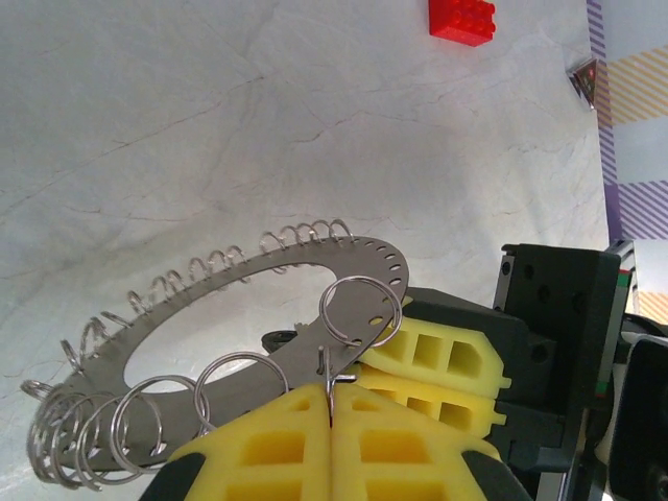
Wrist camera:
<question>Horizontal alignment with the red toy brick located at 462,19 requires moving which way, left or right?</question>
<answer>Right</answer>
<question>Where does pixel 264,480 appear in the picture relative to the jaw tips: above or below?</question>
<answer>Below</answer>
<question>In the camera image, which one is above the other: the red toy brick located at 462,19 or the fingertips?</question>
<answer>The red toy brick located at 462,19</answer>
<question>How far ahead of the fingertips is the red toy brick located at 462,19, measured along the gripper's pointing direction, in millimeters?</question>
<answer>326mm</answer>
